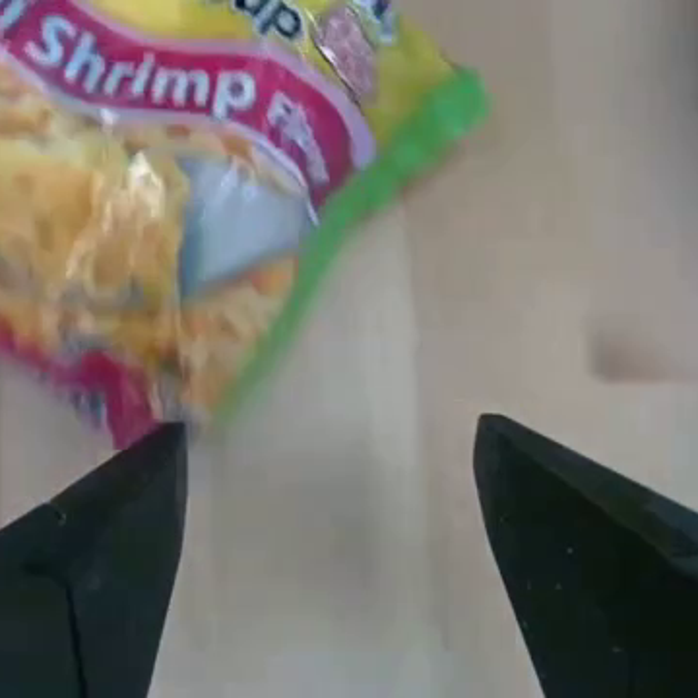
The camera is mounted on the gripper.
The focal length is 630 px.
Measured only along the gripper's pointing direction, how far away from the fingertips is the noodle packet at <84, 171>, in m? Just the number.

0.029

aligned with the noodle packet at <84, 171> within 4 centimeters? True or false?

false

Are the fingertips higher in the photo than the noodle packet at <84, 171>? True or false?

false

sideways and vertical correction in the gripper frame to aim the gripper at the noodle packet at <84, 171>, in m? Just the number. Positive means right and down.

(-0.045, -0.046)

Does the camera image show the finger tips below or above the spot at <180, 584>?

above

